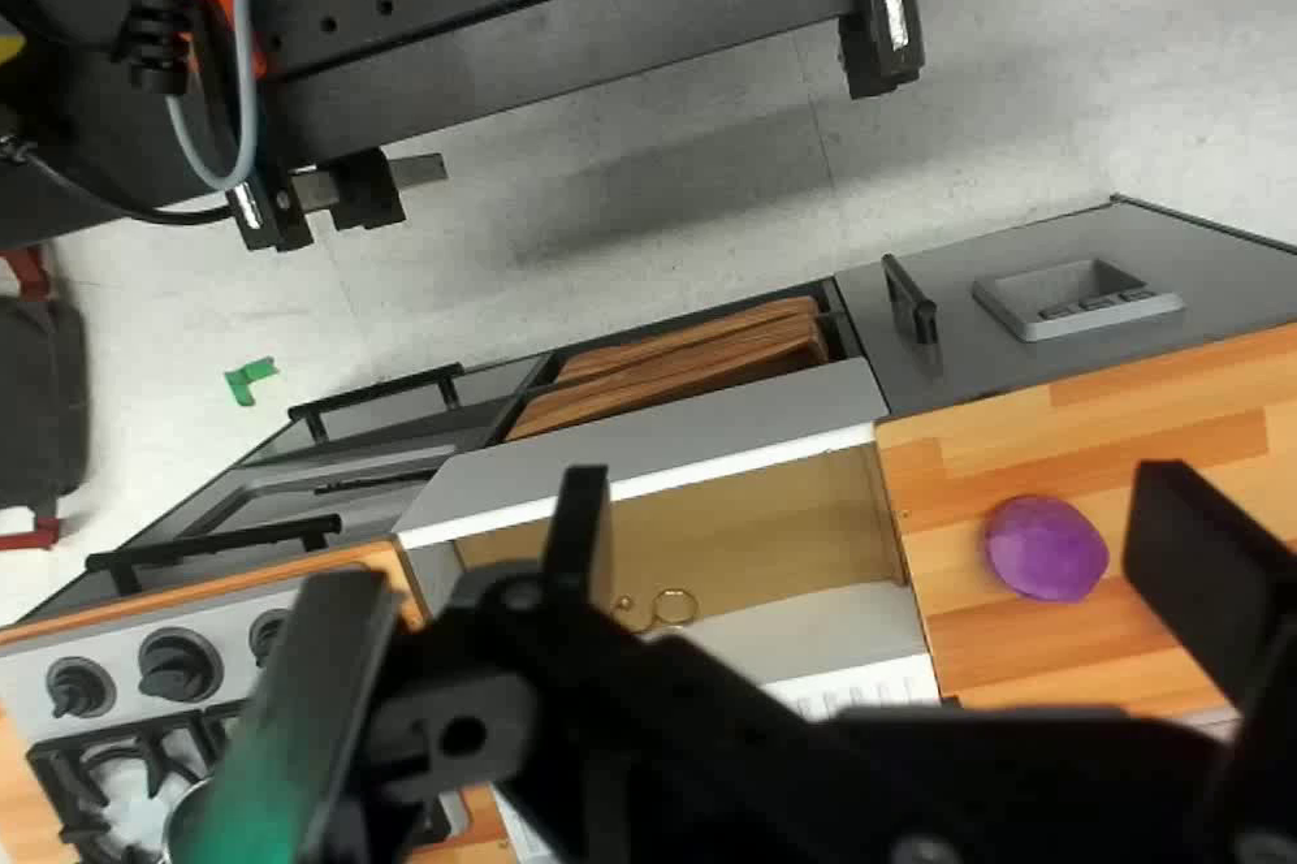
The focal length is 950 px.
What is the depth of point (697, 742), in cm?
8.3
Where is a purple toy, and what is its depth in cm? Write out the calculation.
Pixel: (1047, 548)
Opposite edges: (1045, 495), (1045, 603)
Size in pixels = 603 − 495 = 108 px
True size ≈ 6.5 cm
Depth = focal length × true size ÷ size in pixels = 950 × 6.5 ÷ 108 = 57.2 cm
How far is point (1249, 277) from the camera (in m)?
0.70
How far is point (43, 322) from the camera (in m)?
1.14
